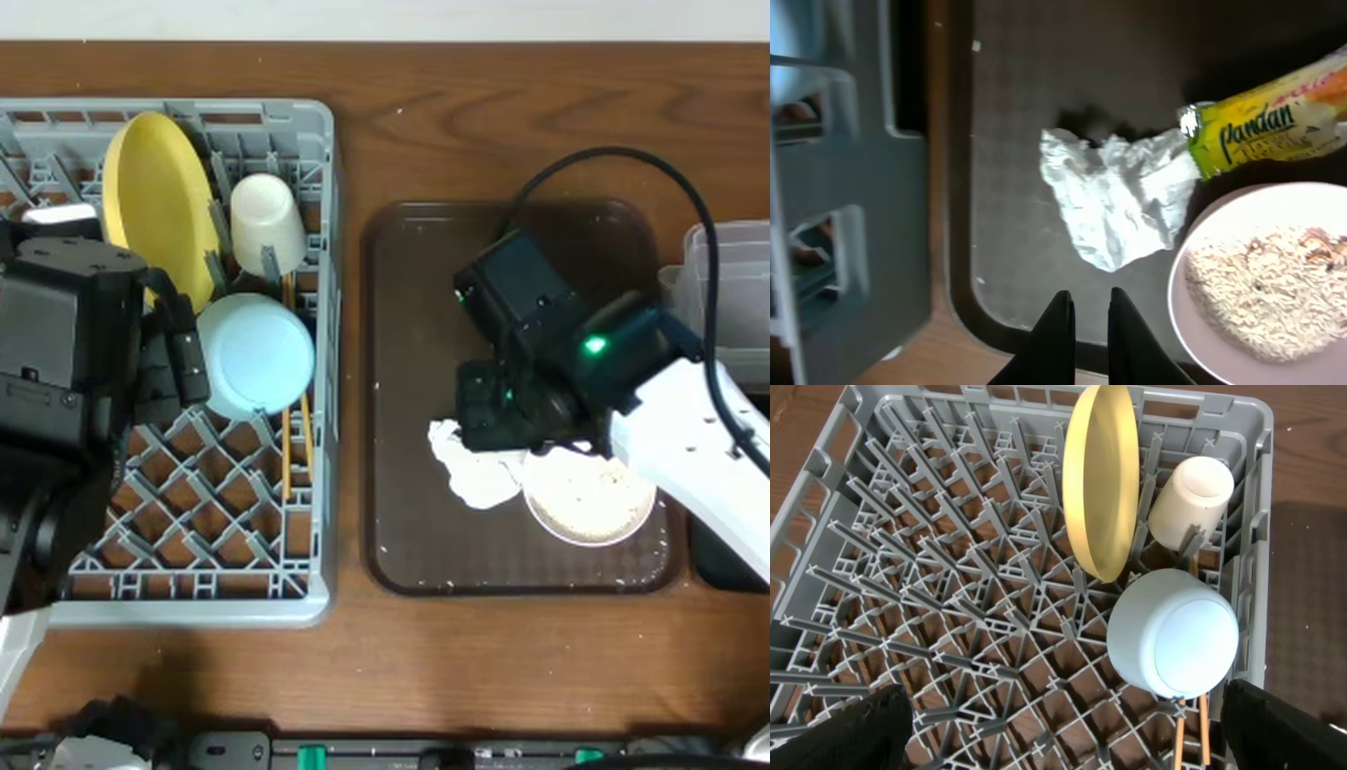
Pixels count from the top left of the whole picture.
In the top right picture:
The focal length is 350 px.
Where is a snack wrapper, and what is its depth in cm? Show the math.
Pixel: (1302, 113)
Edge pixels: (1306, 66), (1340, 146)
Size in the image = √((1340 − 1306)² + (146 − 66)²) = 87 px
True size ≈ 4.6 cm
Distance = focal length × true size ÷ size in the image = 350 × 4.6 ÷ 87 = 18.5 cm
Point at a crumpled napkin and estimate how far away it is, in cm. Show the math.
Pixel: (1118, 199)
Edge pixels: (1056, 200), (1188, 200)
Size in the image = 1188 − 1056 = 132 px
True size ≈ 8.0 cm
Distance = focal length × true size ÷ size in the image = 350 × 8.0 ÷ 132 = 21.2 cm
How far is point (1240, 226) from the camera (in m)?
0.205
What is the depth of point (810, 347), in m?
0.179
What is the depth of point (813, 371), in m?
0.183
